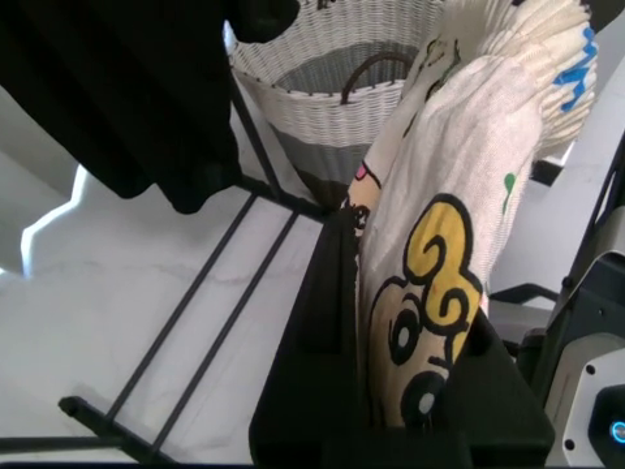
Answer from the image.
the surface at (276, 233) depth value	121cm.
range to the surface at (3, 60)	58cm.
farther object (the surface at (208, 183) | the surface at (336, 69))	The surface at (336, 69).
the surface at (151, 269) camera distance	121cm.
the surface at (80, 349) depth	113cm.
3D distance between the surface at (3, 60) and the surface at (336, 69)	72cm.
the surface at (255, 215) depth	124cm.
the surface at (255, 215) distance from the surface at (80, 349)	58cm.
